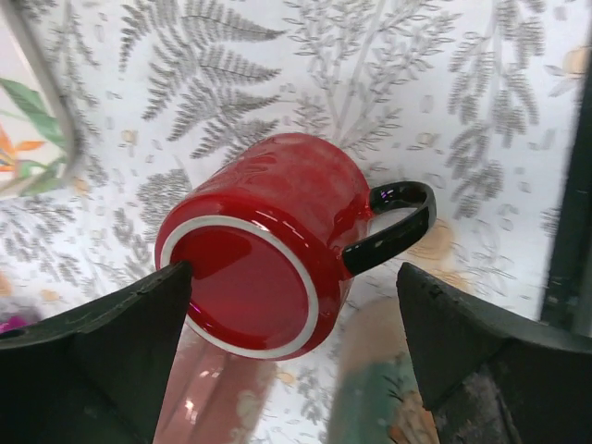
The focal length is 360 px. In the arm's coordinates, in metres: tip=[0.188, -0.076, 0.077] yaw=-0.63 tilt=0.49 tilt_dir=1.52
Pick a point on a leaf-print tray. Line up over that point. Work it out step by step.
Leaf-print tray: pixel (35, 127)
Spot straight below the gripper: (292, 272)
Offset right in the picture: about -0.203 m
Offset up in the picture: about 0.034 m
Picture right, in the arm's axes = (cos(yaw), sin(yaw)) = (cos(-0.63), sin(-0.63)) = (0.808, -0.589)
Picture up, in the arm's axes = (-sin(yaw), cos(yaw)) = (0.589, 0.808)
Move = offset right * picture right + offset up * picture up = -0.203 * (0.808, -0.589) + 0.034 * (0.589, 0.808) = (-0.144, 0.147) m
Goal = tip + move = (0.188, -0.076) + (-0.144, 0.147) = (0.044, 0.071) m
Distance to move = sqrt((-0.144)^2 + 0.147^2) = 0.206 m
Lined up before the move (within 0.02 m)? 0.206 >= 0.02, so no
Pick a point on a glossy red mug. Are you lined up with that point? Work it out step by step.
Glossy red mug: pixel (270, 233)
Spot straight below the gripper: (292, 272)
Offset right in the picture: about -0.002 m
Offset up in the picture: about 0.027 m
Picture right, in the arm's axes = (cos(yaw), sin(yaw)) = (cos(-0.63), sin(-0.63)) = (0.808, -0.589)
Picture up, in the arm's axes = (-sin(yaw), cos(yaw)) = (0.589, 0.808)
Move = offset right * picture right + offset up * picture up = -0.002 * (0.808, -0.589) + 0.027 * (0.589, 0.808) = (0.014, 0.023) m
Goal = tip + move = (0.188, -0.076) + (0.014, 0.023) = (0.202, -0.053) m
Distance to move = sqrt(0.014^2 + 0.023^2) = 0.027 m
Lined up (within 0.02 m)? 0.027 >= 0.02, so no
